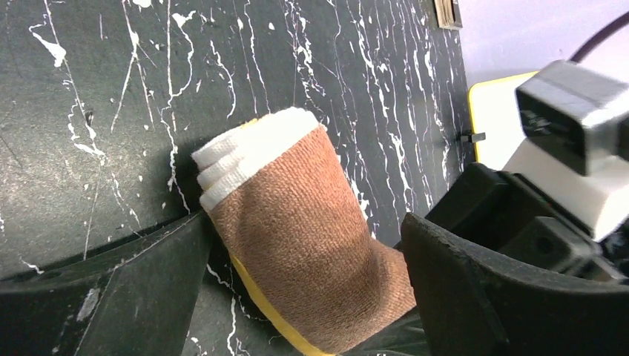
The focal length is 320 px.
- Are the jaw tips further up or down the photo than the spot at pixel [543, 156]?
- In the photo, the jaw tips appear further down.
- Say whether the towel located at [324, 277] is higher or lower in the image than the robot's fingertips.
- In the image, the towel located at [324, 277] appears lower than the robot's fingertips.
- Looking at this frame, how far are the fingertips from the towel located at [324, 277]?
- I'd put it at 3 centimeters.
